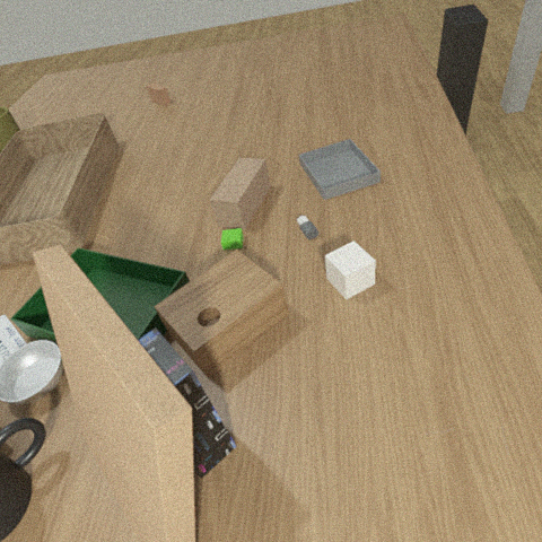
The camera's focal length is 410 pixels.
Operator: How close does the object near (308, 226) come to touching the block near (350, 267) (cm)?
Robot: About 6.6 centimetres
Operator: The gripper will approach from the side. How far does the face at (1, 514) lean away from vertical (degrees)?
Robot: About 3°
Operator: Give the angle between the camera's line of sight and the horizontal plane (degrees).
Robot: About 46°
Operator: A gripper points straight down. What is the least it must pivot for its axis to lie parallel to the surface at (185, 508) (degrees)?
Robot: About 0°
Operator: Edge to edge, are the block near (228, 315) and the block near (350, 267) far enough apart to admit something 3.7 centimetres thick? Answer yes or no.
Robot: Yes
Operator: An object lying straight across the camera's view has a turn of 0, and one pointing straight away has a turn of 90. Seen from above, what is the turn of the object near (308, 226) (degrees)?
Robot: About 69°
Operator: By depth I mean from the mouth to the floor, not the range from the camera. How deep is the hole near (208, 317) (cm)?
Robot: About 1.4 centimetres
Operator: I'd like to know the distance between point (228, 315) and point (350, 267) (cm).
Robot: About 13.8 centimetres
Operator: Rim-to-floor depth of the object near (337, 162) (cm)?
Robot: About 1.5 centimetres
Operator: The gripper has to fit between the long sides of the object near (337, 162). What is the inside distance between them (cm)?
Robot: About 8.0 centimetres
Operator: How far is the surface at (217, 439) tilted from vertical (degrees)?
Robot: About 0°
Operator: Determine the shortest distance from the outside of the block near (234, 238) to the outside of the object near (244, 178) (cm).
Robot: About 1.1 centimetres
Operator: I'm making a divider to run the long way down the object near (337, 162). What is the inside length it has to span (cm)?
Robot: About 9.8 centimetres
